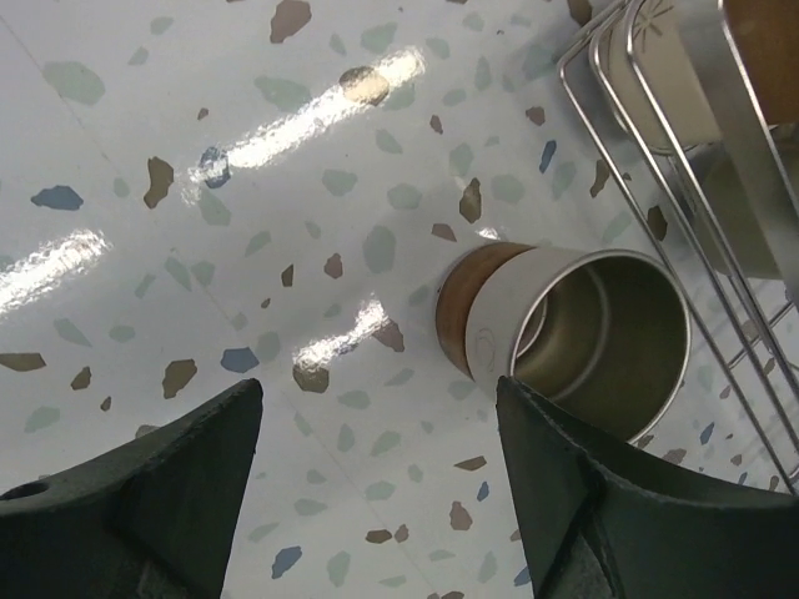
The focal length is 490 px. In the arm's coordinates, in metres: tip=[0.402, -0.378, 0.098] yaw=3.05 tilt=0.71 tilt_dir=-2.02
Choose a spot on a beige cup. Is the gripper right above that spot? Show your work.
Beige cup: pixel (589, 327)
Where the gripper would land: (337, 325)
Gap right in the picture ≈ 0.110 m
Gap up in the picture ≈ 0.000 m
Picture right, in the arm's axes = (cos(yaw), sin(yaw)) = (cos(3.05), sin(3.05)) = (-0.996, 0.091)
Picture up, in the arm's axes = (-sin(yaw), cos(yaw)) = (-0.091, -0.996)
Move = gap right × picture right + gap up × picture up = 0.110 × (-0.996, 0.091) + 0.000 × (-0.091, -0.996) = (-0.110, 0.010) m
Goal = tip + move = (0.402, -0.378) + (-0.110, 0.010) = (0.292, -0.368) m
Distance to move = √((-0.110)² + 0.010²) = 0.110 m
Lined up (within 0.02 m)? 0.110 ≥ 0.02, so no
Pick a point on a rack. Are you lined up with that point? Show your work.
Rack: pixel (747, 140)
Where the gripper would land: (337, 325)
Gap right in the picture ≈ 0.102 m
Gap up in the picture ≈ 0.073 m
Picture right, in the arm's axes = (cos(yaw), sin(yaw)) = (cos(3.05), sin(3.05)) = (-0.996, 0.091)
Picture up, in the arm's axes = (-sin(yaw), cos(yaw)) = (-0.091, -0.996)
Move = gap right × picture right + gap up × picture up = 0.102 × (-0.996, 0.091) + 0.073 × (-0.091, -0.996) = (-0.108, -0.063) m
Goal = tip + move = (0.402, -0.378) + (-0.108, -0.063) = (0.294, -0.441) m
Distance to move = √((-0.108)² + (-0.063)²) = 0.125 m
Lined up (within 0.02 m)? 0.125 ≥ 0.02, so no
